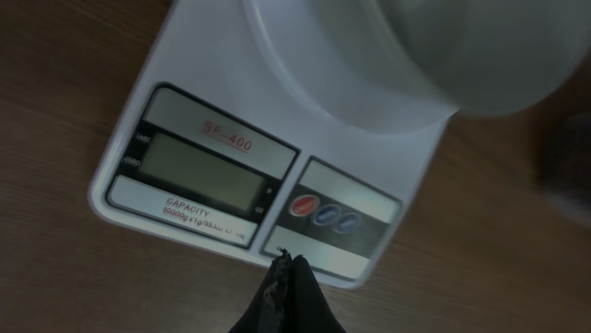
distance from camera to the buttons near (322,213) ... 0.159 meters.
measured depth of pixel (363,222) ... 0.170 meters.
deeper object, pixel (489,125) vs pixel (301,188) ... Pixel (489,125).
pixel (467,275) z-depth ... 0.245 meters.
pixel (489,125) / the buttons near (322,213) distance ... 0.163 meters.
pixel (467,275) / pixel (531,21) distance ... 0.197 meters.
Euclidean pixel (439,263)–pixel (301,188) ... 0.147 meters.
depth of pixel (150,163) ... 0.124 meters.
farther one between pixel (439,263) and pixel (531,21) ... Pixel (439,263).
